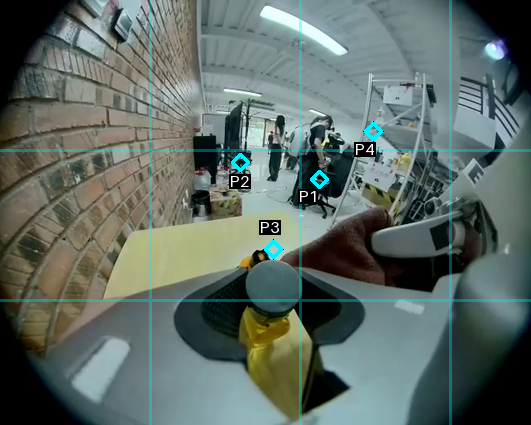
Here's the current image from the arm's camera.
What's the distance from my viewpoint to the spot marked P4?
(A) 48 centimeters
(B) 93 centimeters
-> (B) 93 centimeters
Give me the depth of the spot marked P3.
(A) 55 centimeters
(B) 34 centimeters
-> (B) 34 centimeters
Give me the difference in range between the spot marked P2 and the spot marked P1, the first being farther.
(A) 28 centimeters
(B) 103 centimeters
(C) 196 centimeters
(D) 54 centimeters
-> (B) 103 centimeters
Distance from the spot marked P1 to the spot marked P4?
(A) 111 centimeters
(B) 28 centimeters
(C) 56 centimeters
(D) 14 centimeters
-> (A) 111 centimeters
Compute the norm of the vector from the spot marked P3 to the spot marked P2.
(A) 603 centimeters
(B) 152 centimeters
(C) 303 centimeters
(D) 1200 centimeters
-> (C) 303 centimeters
